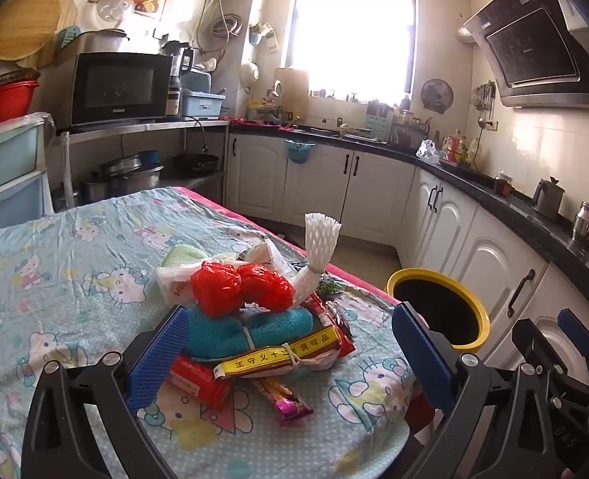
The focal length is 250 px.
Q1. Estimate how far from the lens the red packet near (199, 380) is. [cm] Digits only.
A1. 18.3

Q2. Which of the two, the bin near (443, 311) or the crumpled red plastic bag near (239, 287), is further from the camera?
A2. bin

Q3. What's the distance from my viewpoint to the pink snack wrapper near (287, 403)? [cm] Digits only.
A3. 18.4

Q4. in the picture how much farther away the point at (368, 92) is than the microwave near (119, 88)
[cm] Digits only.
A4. 120.0

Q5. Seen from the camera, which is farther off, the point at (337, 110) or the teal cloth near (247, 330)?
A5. point at (337, 110)

